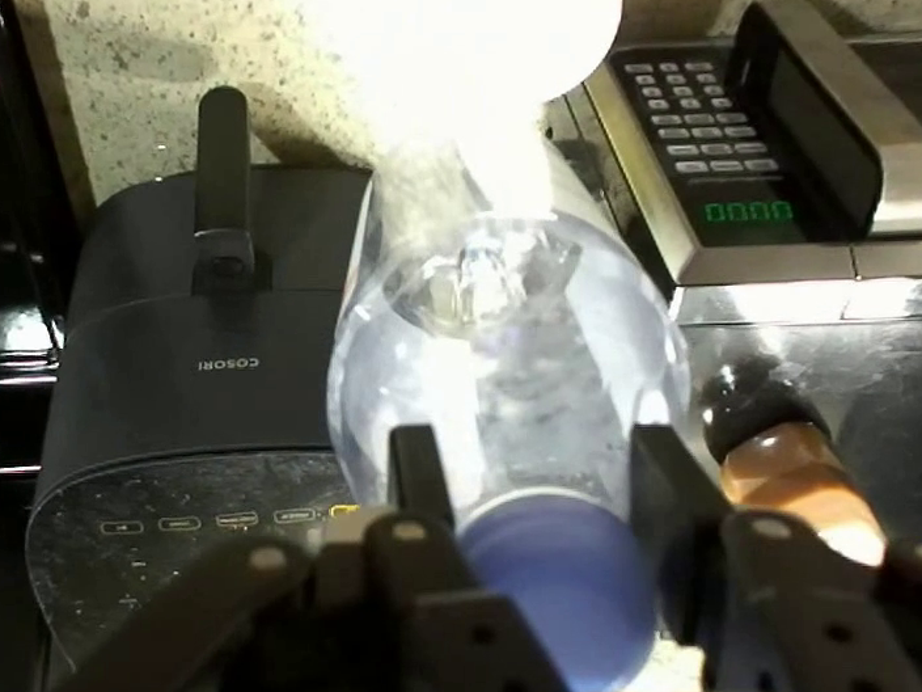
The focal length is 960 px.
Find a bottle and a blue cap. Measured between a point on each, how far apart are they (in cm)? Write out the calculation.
Bottle: at (508, 336), depth ≈ 18.4 cm
Blue cap: at (549, 548), depth ≈ 15.0 cm
Gap in the image plane ≈ 3.6 cm
Depth gap = 18.4 - 15.0 = 3.4 cm
Total distance = √(gap in the image plane² + depth gap²) = √(3.6² + 3.4²) = 5.0 cm
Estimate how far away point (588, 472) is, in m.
0.16
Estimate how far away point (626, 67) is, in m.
0.60
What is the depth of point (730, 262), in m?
0.46
